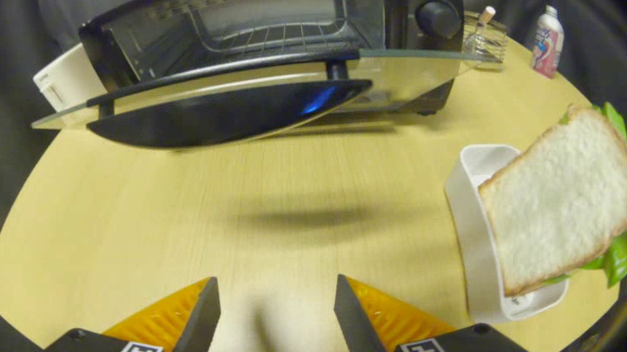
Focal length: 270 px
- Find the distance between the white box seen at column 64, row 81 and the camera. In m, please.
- Around 0.314 m.
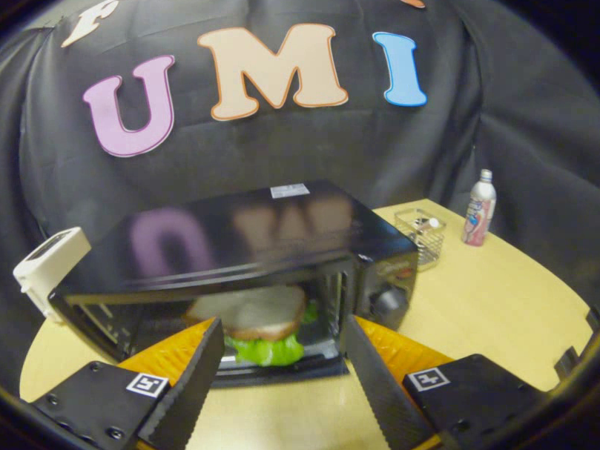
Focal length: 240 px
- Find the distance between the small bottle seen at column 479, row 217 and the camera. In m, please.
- Around 0.448 m.
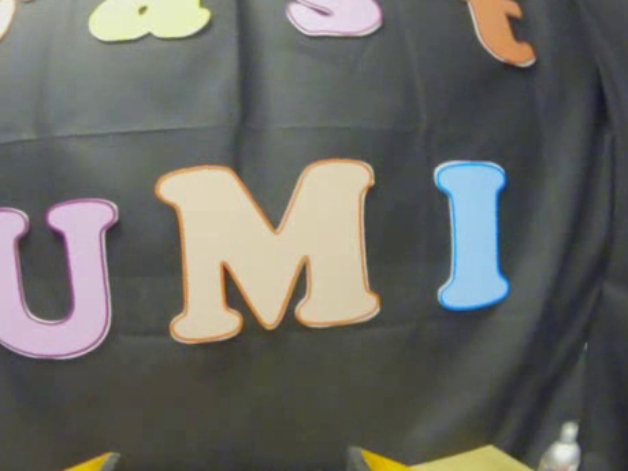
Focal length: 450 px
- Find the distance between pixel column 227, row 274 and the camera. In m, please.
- Around 0.690 m.
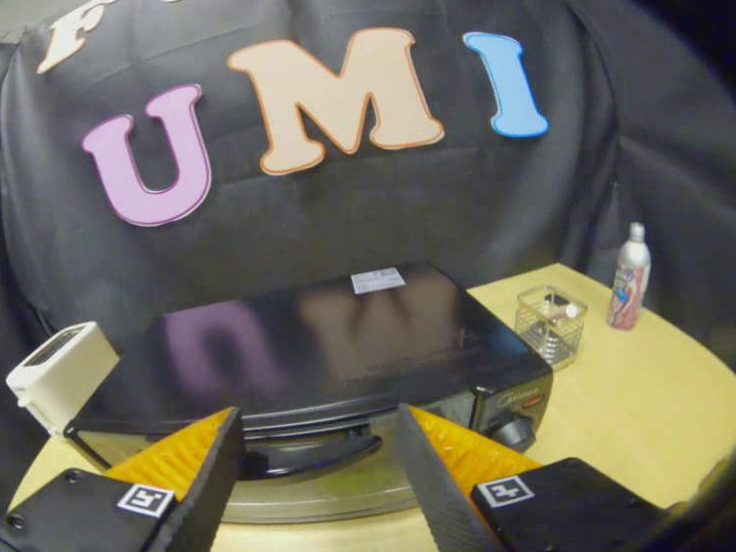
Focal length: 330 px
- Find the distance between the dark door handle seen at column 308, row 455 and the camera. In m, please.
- Around 0.134 m.
